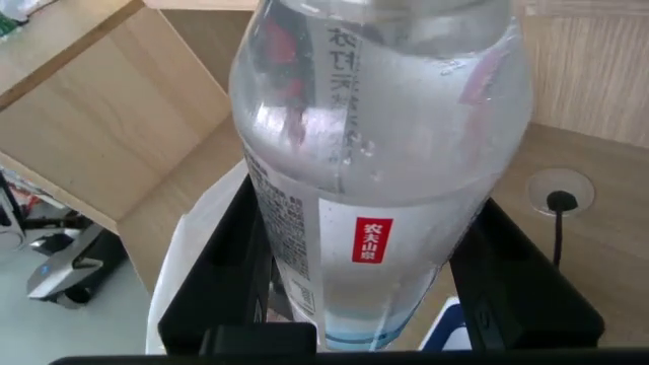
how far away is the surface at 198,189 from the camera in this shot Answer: 0.603m.
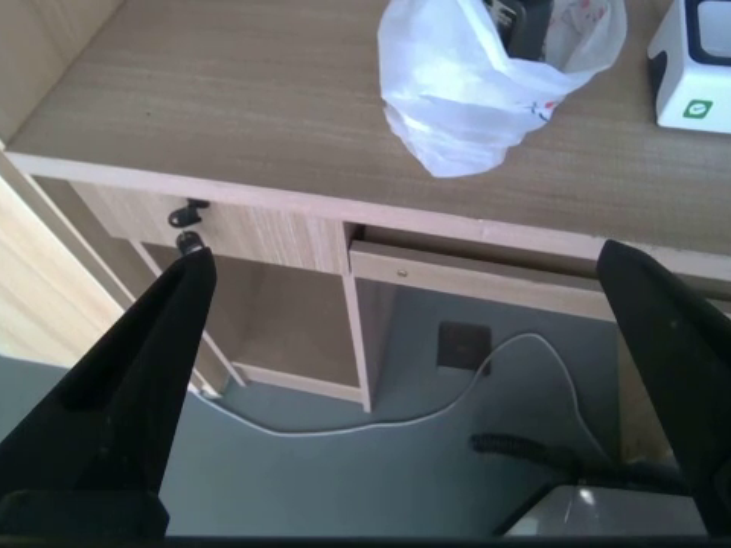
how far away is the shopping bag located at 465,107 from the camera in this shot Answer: 0.364m.
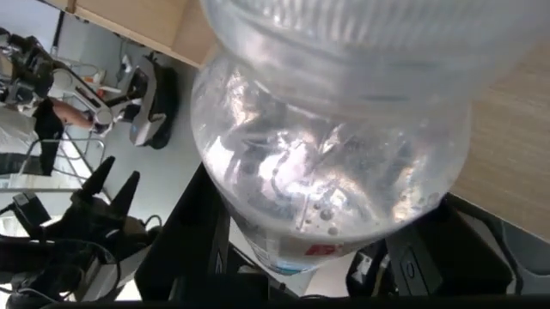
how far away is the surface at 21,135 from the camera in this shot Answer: 2.300m.
